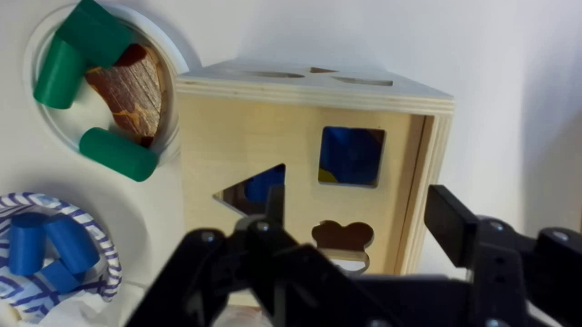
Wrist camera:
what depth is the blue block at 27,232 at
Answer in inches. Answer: around 13.0 in
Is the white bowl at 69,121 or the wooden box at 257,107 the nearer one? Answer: the wooden box
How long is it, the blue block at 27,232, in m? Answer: around 0.067 m
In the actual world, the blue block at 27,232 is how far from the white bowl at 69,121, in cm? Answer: around 12.2 cm
